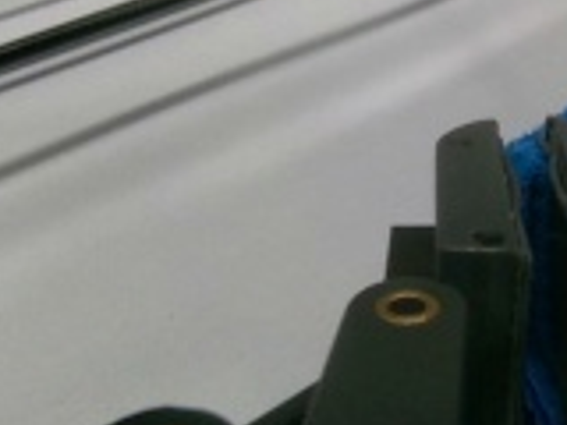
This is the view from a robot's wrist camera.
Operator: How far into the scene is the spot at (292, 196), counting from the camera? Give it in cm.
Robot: The spot at (292, 196) sits about 17 centimetres away.
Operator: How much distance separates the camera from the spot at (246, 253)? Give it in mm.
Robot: It's about 159 millimetres away.
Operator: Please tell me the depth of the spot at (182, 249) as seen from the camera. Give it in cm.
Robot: Maybe 16 centimetres.
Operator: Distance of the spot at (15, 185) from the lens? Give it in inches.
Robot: Roughly 7 inches.
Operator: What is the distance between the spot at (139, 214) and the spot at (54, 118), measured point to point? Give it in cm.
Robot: Around 3 centimetres, point to point.
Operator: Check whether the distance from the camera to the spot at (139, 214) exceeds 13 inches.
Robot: no
